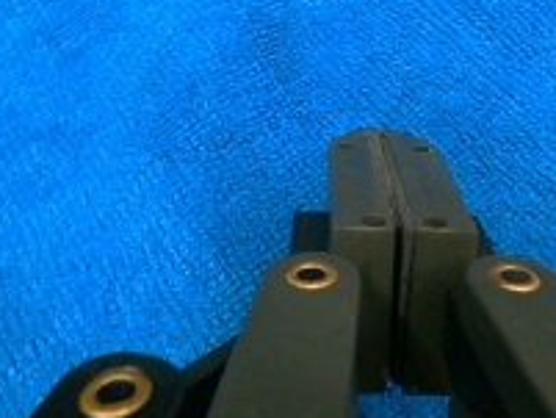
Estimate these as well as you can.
What's the z-distance of pixel (513, 242) from the camera? Answer in cm. 11.1
How distant is pixel (56, 280) from pixel (147, 330)? Answer in cm. 2.4
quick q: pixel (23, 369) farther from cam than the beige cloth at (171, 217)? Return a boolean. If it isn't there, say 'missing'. missing
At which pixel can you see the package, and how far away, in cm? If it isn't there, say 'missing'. missing
Need depth of the towel at (159, 37) from the camera. Answer in cm. If it isn't there, say 'missing'. 16.3
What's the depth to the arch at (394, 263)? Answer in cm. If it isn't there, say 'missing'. missing
